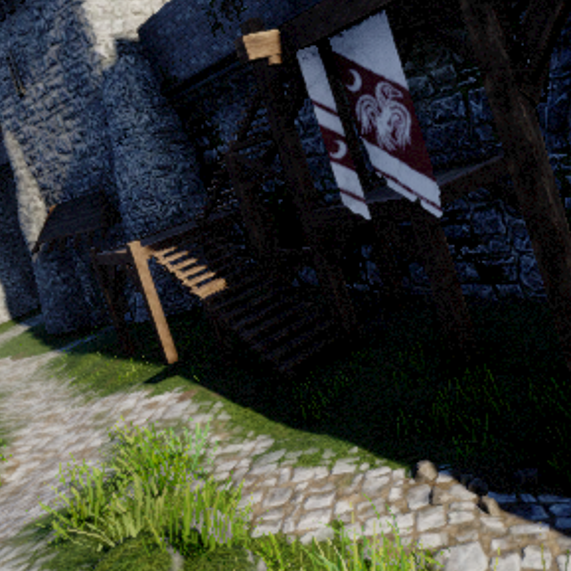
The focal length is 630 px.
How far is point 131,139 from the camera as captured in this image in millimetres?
21474

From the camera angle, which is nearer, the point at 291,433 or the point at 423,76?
the point at 291,433

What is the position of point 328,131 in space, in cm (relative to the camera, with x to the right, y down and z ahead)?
(63, -223, 870)

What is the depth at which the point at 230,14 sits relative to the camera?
17.2 meters

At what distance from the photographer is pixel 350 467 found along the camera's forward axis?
8917mm

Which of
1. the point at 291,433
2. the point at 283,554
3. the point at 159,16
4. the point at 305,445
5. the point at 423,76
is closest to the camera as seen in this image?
the point at 283,554

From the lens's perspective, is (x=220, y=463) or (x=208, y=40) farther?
(x=208, y=40)

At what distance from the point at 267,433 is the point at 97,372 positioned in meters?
8.57

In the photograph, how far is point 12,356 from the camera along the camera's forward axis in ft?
88.7

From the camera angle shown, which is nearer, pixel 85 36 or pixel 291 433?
pixel 291 433

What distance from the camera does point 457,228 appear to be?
47.6 feet

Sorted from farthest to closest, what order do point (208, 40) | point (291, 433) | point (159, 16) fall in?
point (159, 16), point (208, 40), point (291, 433)

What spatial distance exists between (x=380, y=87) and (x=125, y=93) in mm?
15419

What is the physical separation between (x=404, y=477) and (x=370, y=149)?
164 inches

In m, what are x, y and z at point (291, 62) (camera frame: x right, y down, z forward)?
(0.09, -3.28, 8.77)

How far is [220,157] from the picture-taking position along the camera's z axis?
21.6 meters

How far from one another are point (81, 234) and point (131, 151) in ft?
20.9

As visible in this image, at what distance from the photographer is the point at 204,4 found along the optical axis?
709 inches

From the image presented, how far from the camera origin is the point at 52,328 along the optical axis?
94.7 feet

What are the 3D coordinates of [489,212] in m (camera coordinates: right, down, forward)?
(4.49, -1.68, 13.61)

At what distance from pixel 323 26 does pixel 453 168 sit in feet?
19.4

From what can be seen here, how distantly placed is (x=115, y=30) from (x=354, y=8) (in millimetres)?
16801

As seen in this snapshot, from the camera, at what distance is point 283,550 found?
7568 millimetres
